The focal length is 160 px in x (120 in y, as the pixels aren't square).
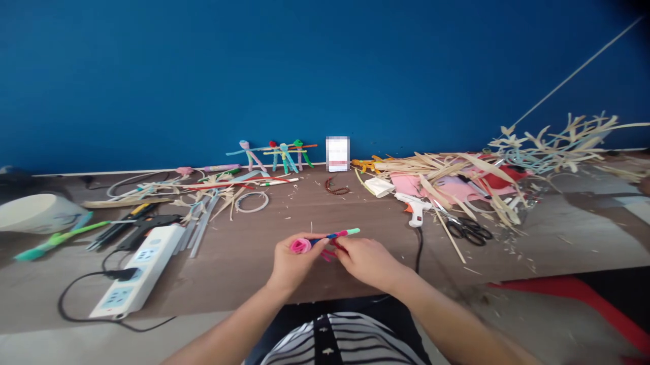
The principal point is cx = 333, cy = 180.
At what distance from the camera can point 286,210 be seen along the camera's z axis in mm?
449

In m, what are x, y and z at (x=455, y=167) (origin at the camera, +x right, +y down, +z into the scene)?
(0.411, -0.056, 0.553)

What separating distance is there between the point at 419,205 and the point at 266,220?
40.8 centimetres

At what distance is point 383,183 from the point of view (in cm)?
50.1

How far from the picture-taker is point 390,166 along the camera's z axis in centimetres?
57.4

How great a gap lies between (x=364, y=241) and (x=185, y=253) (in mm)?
399

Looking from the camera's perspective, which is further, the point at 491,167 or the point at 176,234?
the point at 491,167

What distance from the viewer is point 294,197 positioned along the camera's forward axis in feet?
1.590

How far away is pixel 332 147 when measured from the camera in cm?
51.6

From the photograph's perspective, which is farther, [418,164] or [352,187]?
[418,164]

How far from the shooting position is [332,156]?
1.720ft

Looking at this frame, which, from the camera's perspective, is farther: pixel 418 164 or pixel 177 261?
pixel 418 164

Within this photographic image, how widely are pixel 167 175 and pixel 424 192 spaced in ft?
2.714

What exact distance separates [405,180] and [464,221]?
21.2 cm

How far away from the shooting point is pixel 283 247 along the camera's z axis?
10.11 inches

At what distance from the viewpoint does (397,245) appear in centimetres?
38.2

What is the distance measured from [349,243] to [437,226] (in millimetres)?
287

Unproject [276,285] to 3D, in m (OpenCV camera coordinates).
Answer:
(-0.079, 0.198, 0.230)

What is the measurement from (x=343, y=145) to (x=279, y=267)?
433 mm

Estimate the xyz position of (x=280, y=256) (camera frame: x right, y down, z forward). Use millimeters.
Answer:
(-80, 155, 250)

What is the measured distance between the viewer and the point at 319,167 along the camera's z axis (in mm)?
590
